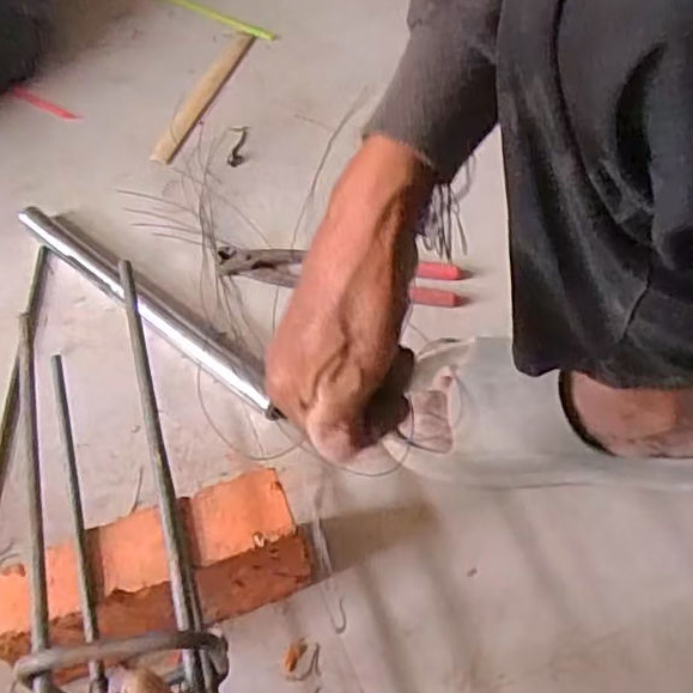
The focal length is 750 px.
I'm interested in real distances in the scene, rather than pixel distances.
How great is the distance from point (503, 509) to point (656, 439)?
0.380 ft

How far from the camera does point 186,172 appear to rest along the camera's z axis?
0.751 meters

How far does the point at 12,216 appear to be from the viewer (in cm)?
75.5

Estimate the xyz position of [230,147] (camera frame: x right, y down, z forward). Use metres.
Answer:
(-0.123, -0.211, 0.782)

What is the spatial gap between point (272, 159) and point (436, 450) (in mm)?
380

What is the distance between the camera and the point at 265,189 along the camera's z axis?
754mm

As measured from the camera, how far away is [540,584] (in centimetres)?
53.0

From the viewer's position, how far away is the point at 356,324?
0.324 m

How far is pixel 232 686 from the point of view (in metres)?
0.499

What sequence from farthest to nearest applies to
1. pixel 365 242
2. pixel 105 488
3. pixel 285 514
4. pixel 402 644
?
1. pixel 105 488
2. pixel 402 644
3. pixel 285 514
4. pixel 365 242

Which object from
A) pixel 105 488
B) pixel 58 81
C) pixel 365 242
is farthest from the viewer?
pixel 58 81

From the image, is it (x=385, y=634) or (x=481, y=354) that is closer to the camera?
(x=385, y=634)

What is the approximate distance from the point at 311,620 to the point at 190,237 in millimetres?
371

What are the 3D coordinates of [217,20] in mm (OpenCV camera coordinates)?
(-163, -410, 924)

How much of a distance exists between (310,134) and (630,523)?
482 millimetres

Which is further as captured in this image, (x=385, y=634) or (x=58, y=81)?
(x=58, y=81)

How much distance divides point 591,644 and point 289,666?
0.199 metres

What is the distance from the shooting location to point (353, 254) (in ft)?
1.054

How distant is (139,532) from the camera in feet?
1.502

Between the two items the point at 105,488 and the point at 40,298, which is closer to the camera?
the point at 105,488

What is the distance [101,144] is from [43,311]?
231 millimetres

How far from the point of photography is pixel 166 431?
61.1 centimetres

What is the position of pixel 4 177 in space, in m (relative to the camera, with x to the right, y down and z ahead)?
(-0.371, -0.183, 0.788)
